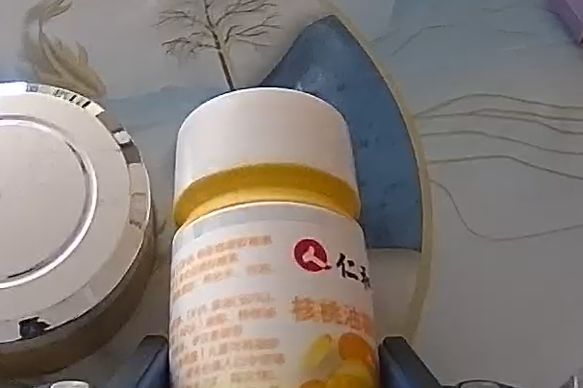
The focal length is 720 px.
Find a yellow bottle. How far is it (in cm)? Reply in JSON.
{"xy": [273, 349], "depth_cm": 12.6}
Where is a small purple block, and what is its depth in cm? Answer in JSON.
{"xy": [578, 2], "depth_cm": 24.9}
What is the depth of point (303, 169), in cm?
15.5
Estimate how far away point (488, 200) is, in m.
0.210
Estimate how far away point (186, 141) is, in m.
0.165
